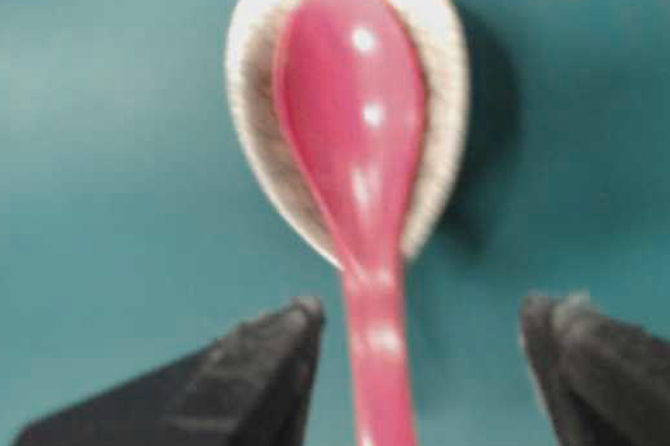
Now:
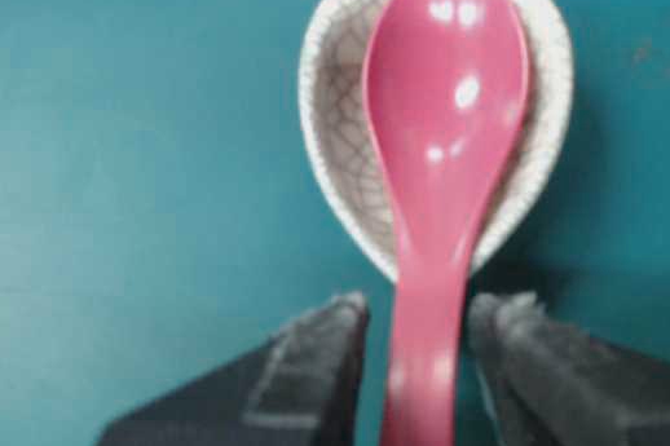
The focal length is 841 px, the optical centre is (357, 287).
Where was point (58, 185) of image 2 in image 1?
[71, 215]
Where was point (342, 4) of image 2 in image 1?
[256, 28]
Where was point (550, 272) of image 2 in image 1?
[483, 214]
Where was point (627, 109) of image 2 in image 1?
[536, 40]
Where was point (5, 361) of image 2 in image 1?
[77, 369]
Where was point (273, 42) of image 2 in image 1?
[210, 38]
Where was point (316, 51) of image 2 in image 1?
[243, 81]
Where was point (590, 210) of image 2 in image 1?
[512, 150]
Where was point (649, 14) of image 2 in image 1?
out of view
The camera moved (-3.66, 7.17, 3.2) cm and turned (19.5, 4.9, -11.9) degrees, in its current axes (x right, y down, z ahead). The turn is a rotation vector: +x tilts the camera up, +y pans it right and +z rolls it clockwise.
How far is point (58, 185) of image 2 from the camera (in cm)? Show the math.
Same point in image 1: (71, 215)
Lens distortion: small
Without the rotation = (71, 215) rotated by (-19.5, -4.9, 11.9) degrees = (-26, 437)
Parallax in y = 437 - 185 = 252 px
Pixels from centre = 437 - 287 = 150 px
Depth = (focal length · move down - pixels from centre · move ahead) / parallax = (841 · 7.17 - 150 · 3.2) / 252 = (6029.97 - 480) / 252 = 5549.97 / 252 = 22.0 cm
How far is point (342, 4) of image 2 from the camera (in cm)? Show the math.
Same point in image 1: (256, 28)
Lens distortion: small
Without the rotation = (256, 28) rotated by (-19.5, -4.9, 11.9) degrees = (213, 297)
Parallax in y = 297 - 4 = 293 px
Pixels from centre = 297 - 287 = 10 px
Depth = (focal length · move down - pixels from centre · move ahead) / parallax = (841 · 7.17 - 10 · 3.2) / 293 = (6029.97 - 32) / 293 = 5997.97 / 293 = 20.5 cm
